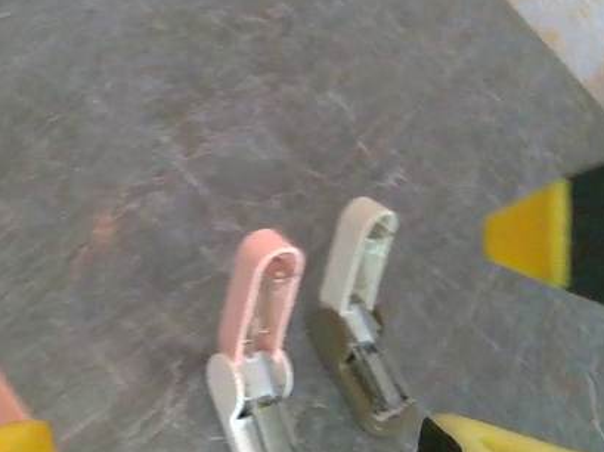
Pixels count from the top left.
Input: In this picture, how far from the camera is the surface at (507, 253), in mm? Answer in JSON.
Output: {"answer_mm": 214}
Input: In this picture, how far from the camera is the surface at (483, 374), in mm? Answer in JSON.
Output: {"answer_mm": 342}
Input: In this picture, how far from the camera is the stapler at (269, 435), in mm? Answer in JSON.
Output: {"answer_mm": 236}
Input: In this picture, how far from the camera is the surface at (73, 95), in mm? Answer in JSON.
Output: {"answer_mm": 296}
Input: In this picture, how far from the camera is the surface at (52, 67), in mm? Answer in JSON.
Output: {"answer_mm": 299}
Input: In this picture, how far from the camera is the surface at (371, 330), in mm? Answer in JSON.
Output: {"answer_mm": 288}
